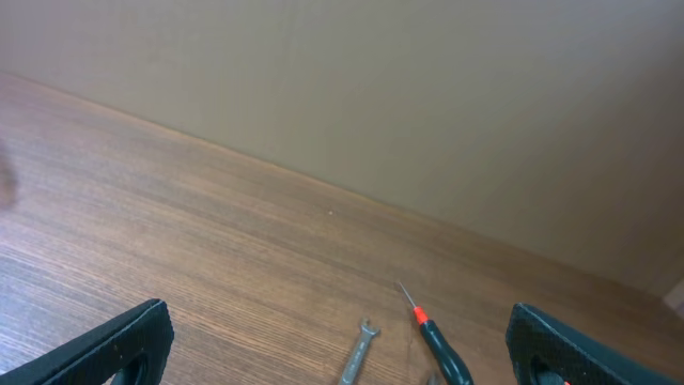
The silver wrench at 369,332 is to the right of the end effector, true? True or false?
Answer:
True
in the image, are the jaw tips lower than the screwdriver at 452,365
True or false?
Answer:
False
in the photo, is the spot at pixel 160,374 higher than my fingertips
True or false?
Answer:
False
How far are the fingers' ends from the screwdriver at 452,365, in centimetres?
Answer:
27.8 cm
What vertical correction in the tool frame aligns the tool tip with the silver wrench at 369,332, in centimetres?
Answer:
Down 20.0 cm
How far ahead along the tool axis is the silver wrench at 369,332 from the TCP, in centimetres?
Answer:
18.4 cm
